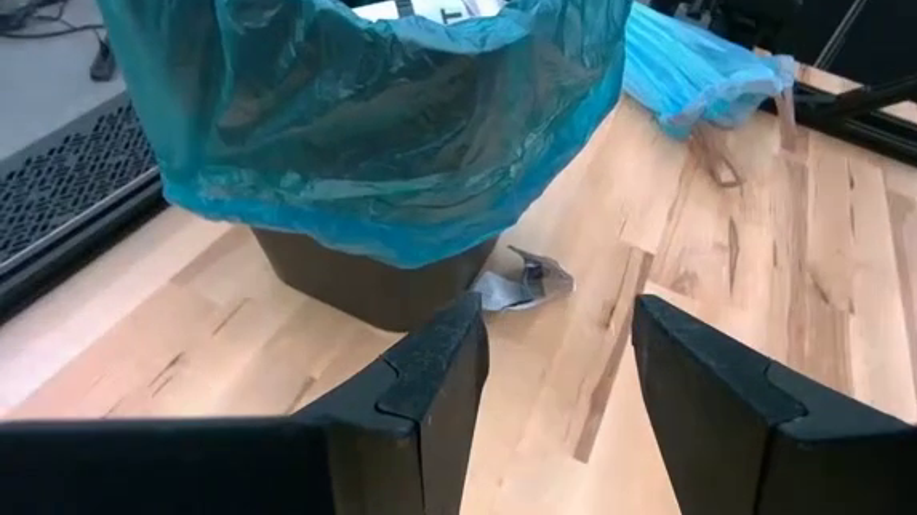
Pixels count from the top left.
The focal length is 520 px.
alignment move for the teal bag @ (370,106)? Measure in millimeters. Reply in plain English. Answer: Shift it 64 mm left and 34 mm up.
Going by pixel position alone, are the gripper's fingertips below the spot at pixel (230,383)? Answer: No.
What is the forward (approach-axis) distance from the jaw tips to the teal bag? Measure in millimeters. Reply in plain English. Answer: Something like 98 mm.
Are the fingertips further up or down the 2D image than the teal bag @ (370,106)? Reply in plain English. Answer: In the 2D image, the fingertips appear further down.
